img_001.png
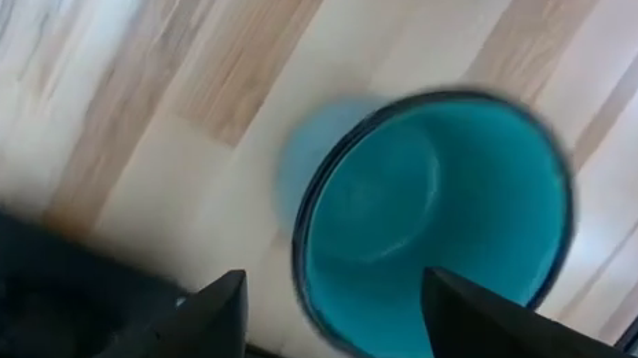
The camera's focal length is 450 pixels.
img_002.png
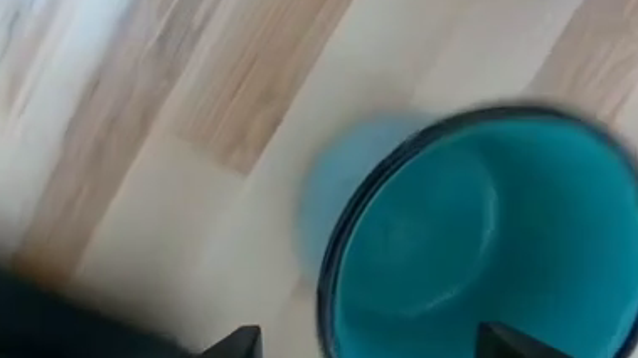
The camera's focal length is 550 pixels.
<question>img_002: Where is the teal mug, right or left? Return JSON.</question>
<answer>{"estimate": "right"}</answer>
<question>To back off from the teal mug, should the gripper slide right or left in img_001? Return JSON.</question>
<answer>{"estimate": "left"}</answer>
